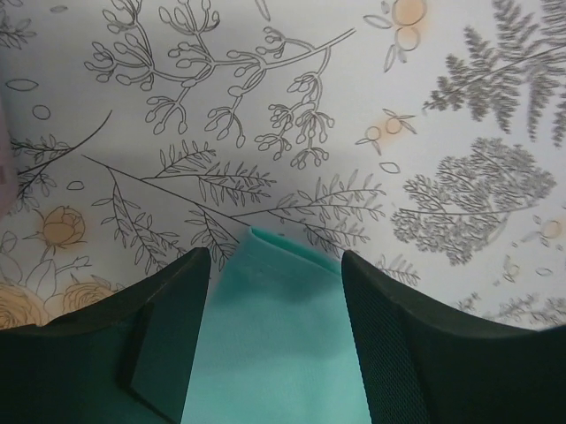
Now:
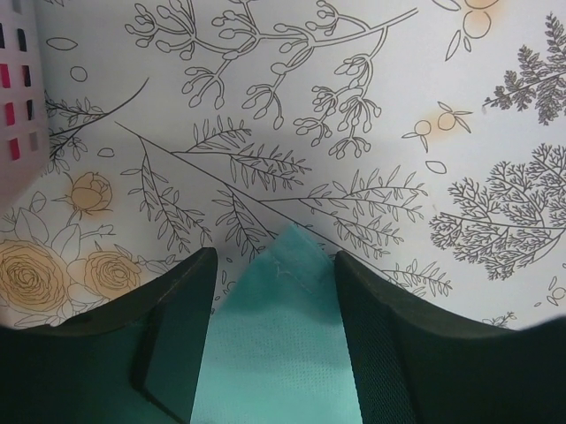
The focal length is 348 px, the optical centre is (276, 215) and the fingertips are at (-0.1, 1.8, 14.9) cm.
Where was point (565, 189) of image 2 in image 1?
[503, 176]
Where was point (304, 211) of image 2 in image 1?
[274, 222]
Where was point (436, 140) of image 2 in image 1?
[386, 143]
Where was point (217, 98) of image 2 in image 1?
[180, 124]
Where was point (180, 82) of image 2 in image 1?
[143, 112]
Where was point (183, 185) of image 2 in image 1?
[155, 210]
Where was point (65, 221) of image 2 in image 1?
[39, 257]
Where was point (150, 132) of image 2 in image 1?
[118, 162]
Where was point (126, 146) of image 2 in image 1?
[95, 177]
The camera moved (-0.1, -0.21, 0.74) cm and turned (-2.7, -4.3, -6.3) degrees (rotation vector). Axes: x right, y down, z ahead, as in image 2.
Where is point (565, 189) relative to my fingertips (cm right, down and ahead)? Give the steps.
In image 1: (503, 176)
Lens distortion: small
Without the rotation = (503, 176) rotated by (2.7, 4.3, 6.3) degrees = (548, 185)
Parallax in x = 548 - 565 = -17 px
Pixels from centre = 548 - 276 = 272 px
Depth = (focal length × move right - pixels from centre × move ahead) / parallax = (348 × (-0.1) - 272 × 0.74) / (-17) = (-34.8 - 201.28) / (-17) = -236.08 / (-17) = 13.9 cm
Right of the camera ≈ 11.7 cm
Down from the camera ≈ -1.0 cm
From the fingertips = (right, down, depth) - fingertips = (11.7, -1.0, 13.9) - (-0.1, 1.8, 14.9) = (11.8, -2.8, -1.0) cm
Between the fingers? no
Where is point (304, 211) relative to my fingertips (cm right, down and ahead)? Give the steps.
In image 1: (274, 222)
Lens distortion: small
Without the rotation = (274, 222) rotated by (2.7, 4.3, 6.3) degrees = (300, 207)
Parallax in x = 300 - 304 = -4 px, too small to triangulate
Depth ≈ 14.5 cm
Right of the camera = (x - centre x) × depth / focal length = (304 - 276) × 14.5 / 348 = 1.2 cm
Down from the camera = (y - centre y) × depth / focal length = (211 - 215) × 14.5 / 348 = -0.2 cm
From the fingertips = (right, down, depth) - fingertips = (1.2, -0.2, 14.5) - (-0.1, 1.8, 14.9) = (1.3, -2.0, -0.4) cm
Between the fingers? maybe
